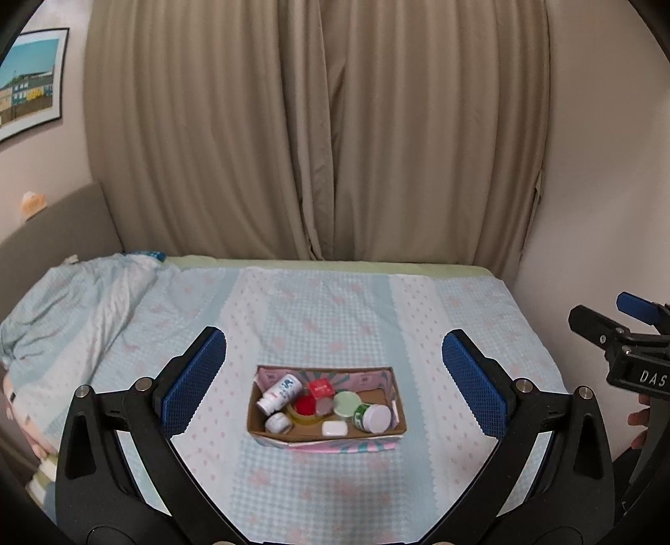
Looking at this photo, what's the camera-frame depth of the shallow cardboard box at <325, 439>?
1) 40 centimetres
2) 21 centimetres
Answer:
1
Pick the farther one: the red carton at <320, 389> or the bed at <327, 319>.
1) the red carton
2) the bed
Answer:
2
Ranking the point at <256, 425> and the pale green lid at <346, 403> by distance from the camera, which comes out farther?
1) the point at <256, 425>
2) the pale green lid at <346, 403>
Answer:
2
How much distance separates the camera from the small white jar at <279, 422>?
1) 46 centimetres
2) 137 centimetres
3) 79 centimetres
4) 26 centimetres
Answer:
1
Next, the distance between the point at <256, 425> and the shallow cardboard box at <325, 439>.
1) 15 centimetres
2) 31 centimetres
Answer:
1
